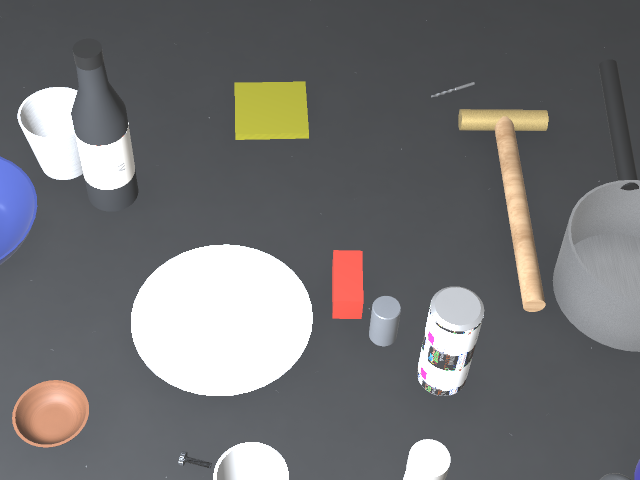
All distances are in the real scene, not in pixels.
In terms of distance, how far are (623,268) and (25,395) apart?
0.681 metres

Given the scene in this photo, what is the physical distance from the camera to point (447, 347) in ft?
3.533

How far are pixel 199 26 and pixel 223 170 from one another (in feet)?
0.873

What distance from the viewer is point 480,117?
1.375m

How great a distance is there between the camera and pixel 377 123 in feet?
4.583

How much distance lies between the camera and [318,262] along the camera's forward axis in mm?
1258

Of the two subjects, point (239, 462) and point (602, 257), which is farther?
point (602, 257)

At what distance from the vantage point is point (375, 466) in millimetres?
1104

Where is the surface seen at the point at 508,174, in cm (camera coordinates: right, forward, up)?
(22.8, 132.0, 7.9)

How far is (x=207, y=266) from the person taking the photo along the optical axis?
1232mm

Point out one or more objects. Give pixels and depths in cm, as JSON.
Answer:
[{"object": "hammer", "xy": [514, 189], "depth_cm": 130.3}, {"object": "can", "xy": [449, 340], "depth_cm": 106.7}]

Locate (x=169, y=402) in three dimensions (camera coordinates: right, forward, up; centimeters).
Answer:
(-15.7, 114.0, -17.0)

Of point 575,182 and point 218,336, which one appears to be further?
point 575,182

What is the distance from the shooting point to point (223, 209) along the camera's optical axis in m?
1.302

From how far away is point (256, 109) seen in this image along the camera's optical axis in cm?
139.2

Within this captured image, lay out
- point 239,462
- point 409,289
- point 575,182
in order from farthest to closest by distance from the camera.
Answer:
point 575,182, point 409,289, point 239,462

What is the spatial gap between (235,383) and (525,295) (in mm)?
338

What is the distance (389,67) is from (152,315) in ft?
1.635
